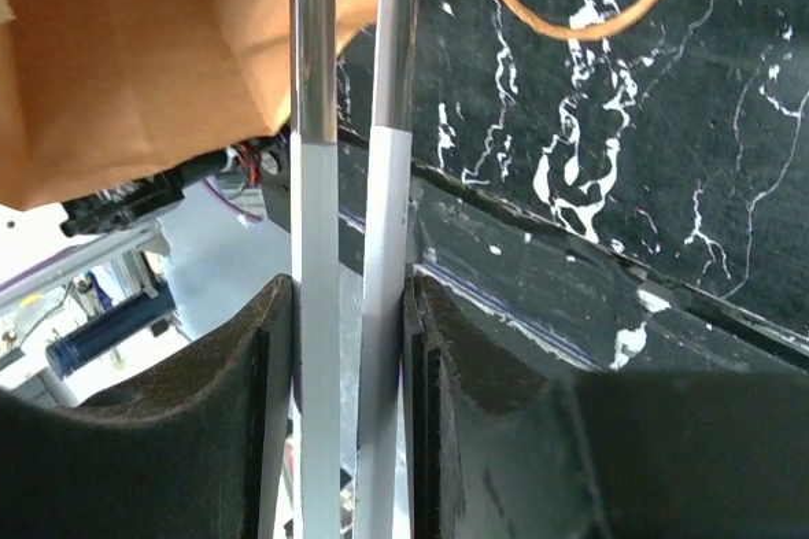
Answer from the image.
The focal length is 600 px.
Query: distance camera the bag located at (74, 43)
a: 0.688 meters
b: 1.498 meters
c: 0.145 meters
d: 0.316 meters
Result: d
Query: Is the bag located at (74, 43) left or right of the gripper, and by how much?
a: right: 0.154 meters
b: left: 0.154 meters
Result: b
